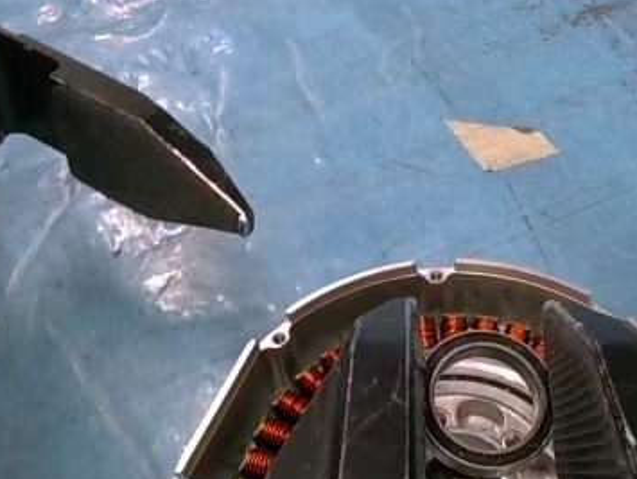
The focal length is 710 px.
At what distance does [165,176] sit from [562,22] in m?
0.166

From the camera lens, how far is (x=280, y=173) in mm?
218

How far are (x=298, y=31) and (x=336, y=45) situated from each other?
0.018 m

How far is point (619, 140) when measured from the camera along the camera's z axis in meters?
0.208

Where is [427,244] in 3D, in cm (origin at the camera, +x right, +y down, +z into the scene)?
(3.0, 0.2, 19.1)

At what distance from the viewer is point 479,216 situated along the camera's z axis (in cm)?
19.6

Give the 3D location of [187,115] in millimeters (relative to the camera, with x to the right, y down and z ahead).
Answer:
(-43, -41, 243)

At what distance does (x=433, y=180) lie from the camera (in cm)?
20.8

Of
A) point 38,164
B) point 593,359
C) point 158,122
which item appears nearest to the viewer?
point 593,359

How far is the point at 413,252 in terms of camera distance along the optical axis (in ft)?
0.626

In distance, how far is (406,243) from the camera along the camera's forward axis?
0.634 feet

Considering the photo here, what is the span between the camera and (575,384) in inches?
3.27

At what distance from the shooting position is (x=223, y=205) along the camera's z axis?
15.5 centimetres

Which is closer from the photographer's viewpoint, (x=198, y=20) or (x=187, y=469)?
(x=187, y=469)

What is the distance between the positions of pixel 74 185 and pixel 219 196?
0.295 feet

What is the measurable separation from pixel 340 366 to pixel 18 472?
0.115 m

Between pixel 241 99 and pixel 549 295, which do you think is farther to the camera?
pixel 241 99

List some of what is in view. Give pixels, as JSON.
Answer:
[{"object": "small dark ring", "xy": [487, 456]}]
